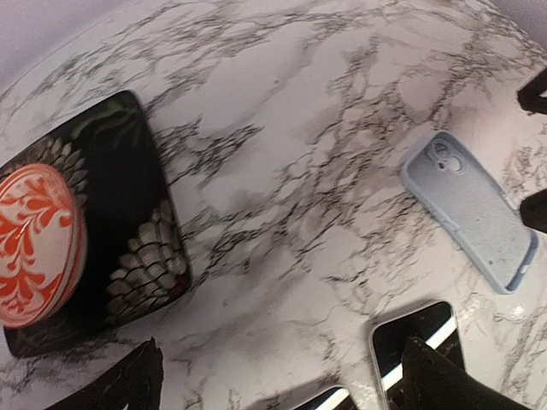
If you covered the half of the photo that doesn't show the phone case at [443, 174], which half would stay visible, left or right? Answer in JSON.
=> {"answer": "right"}
If you guide a person sharing the camera's view toward the phone case at [443, 174] by clock directions, with 12 straight ahead, is it closer to 3 o'clock or 9 o'clock? Answer in JSON.
=> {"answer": "3 o'clock"}
